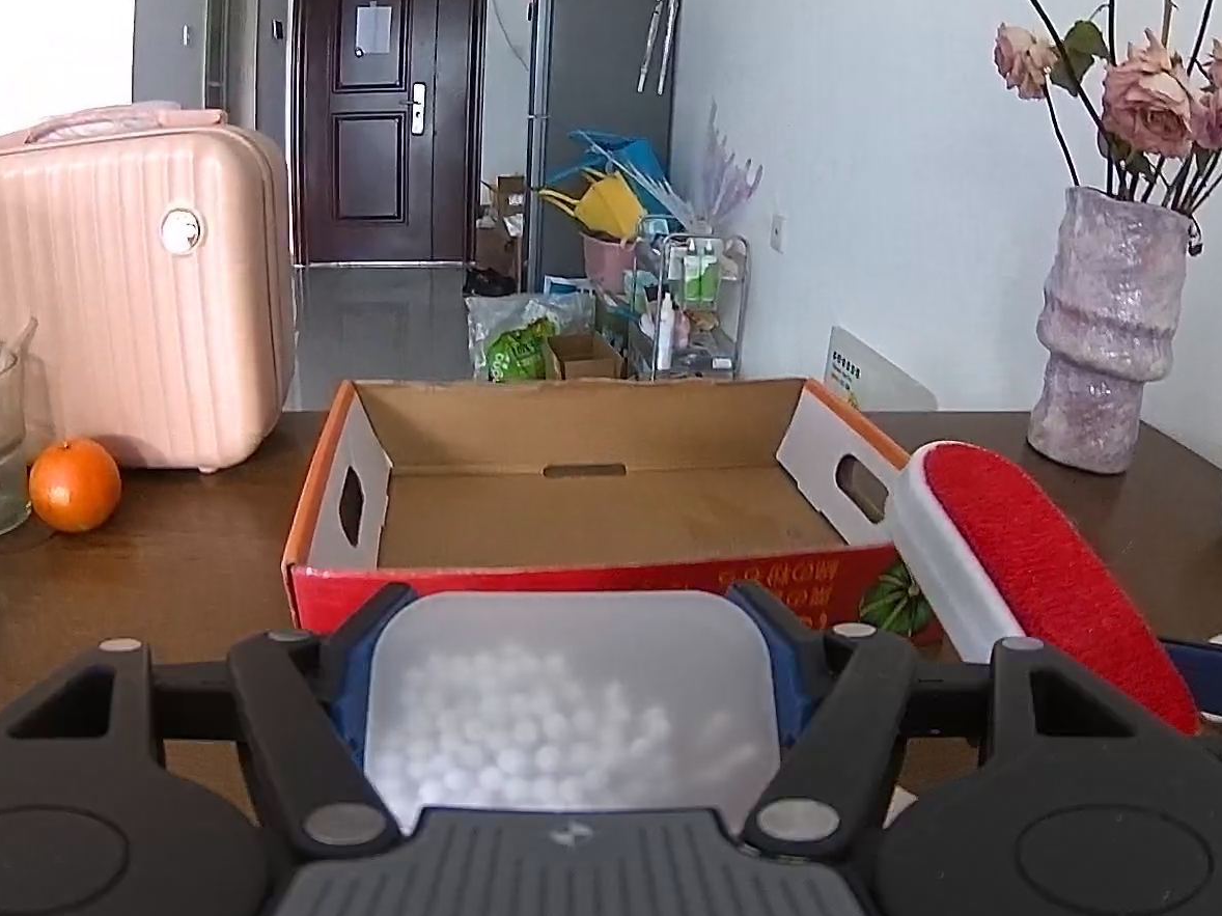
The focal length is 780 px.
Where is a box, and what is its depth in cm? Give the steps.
Position in the image: (570, 355)
Edge pixels: (545, 357), (619, 355)
Size in pixels = sqrt((619 - 545)^2 + (357 - 355)^2) = 74 px
Real size: about 23.3 cm
Depth = focal length * real size / size in pixels = 780 * 23.3 / 74 = 245.6 cm
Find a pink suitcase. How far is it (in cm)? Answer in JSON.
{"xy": [132, 228], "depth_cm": 41.9}
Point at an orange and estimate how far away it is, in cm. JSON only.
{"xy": [74, 476], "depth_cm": 40.2}
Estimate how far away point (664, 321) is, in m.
2.111
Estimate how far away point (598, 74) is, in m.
2.826
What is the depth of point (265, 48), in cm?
362.0
